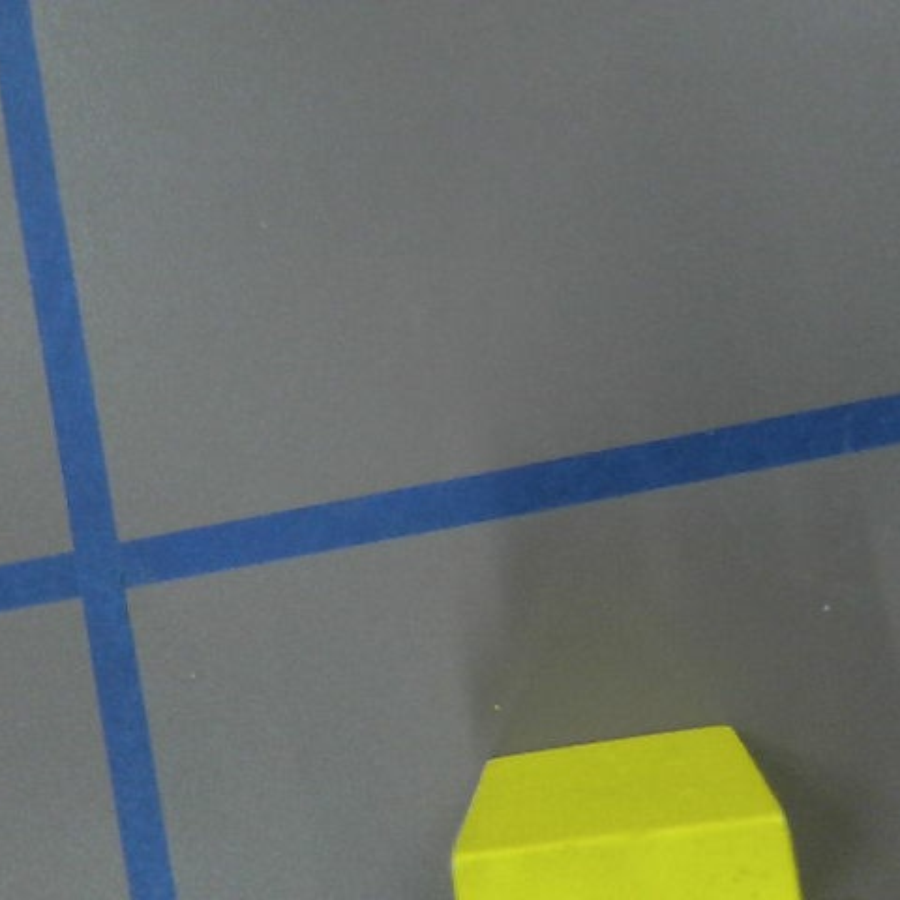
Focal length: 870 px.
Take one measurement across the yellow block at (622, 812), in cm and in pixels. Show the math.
True size ≈ 5.3 cm
Endpoints: (467, 812), (782, 812)
Apparent size = 782 − 467 = 315 px
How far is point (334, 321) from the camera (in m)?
0.186
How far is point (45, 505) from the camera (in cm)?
19.0
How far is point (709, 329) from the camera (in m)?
0.180
